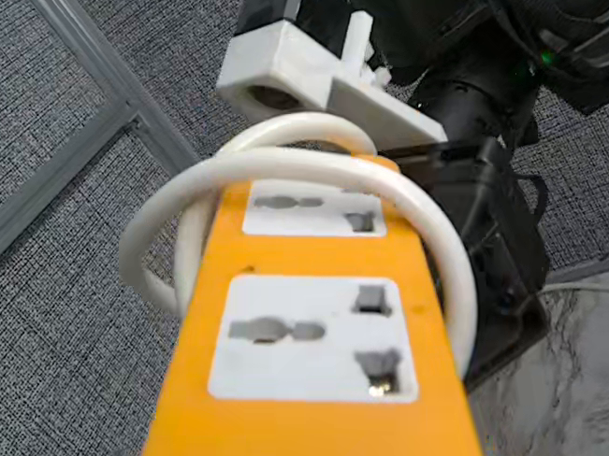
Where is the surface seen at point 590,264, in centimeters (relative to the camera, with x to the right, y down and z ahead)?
(34.7, 3.7, 77.8)

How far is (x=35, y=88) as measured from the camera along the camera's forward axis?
0.78m

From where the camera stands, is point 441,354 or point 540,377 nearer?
point 441,354

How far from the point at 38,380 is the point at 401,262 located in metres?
0.68

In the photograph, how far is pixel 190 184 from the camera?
13.0 centimetres

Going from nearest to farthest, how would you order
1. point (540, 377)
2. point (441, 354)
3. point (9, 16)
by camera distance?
1. point (441, 354)
2. point (540, 377)
3. point (9, 16)

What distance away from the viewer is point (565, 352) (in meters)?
0.71

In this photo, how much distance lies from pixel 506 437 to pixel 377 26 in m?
0.53

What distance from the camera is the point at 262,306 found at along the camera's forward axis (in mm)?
99

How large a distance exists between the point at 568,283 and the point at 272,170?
746 mm

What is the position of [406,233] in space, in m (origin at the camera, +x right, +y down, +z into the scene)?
(0.019, 0.000, 0.116)

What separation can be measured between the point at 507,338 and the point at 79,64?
749 mm

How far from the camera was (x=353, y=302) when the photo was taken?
0.10m

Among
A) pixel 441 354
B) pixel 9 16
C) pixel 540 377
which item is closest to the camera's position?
pixel 441 354

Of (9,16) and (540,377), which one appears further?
(9,16)

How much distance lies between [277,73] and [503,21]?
0.14m

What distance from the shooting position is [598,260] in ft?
2.74

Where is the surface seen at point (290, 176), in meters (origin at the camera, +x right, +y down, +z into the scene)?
(-0.003, -0.010, 0.124)

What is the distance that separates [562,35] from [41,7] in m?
0.73

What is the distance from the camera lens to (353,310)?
101mm

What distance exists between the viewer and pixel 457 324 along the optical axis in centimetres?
12.4

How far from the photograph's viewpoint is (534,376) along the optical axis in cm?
71.8
